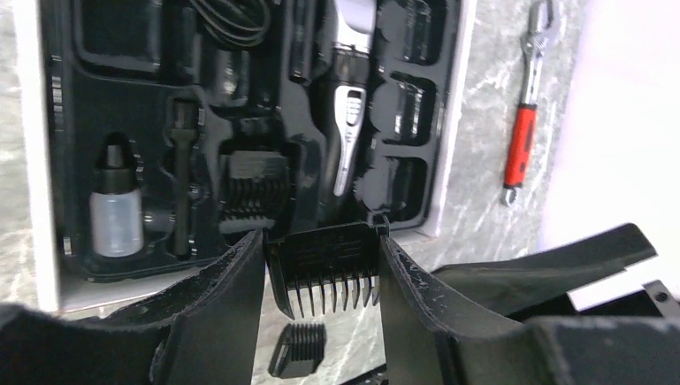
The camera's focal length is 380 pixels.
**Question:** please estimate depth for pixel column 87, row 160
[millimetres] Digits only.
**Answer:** 167

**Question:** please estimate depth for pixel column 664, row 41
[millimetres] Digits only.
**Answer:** 503

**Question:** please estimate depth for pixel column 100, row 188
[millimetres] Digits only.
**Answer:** 174

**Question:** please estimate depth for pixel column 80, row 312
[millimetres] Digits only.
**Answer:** 195

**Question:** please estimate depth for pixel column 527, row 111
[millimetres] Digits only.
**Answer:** 472

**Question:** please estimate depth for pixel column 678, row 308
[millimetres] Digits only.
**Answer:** 193

